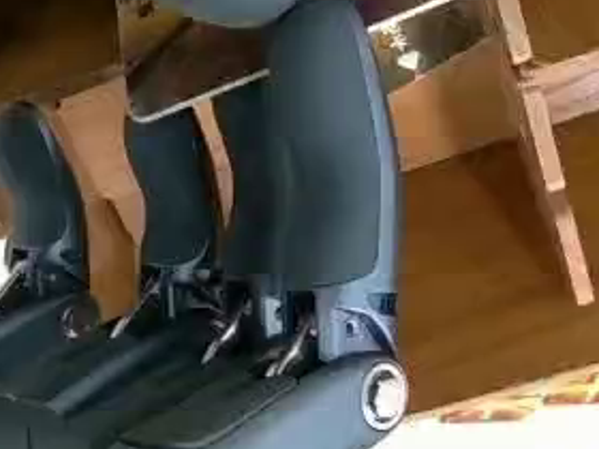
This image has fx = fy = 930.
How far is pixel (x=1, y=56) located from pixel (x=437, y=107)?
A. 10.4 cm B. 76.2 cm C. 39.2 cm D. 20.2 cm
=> A
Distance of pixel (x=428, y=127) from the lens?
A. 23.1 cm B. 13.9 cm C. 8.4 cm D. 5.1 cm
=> A
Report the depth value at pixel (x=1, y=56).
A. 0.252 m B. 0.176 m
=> B
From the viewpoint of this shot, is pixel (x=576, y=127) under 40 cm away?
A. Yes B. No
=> A
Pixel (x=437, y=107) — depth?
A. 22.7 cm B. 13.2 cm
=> A
